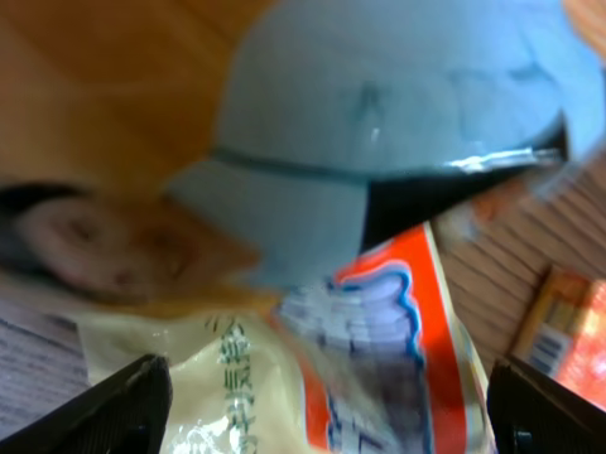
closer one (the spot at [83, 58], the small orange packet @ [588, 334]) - The spot at [83, 58]
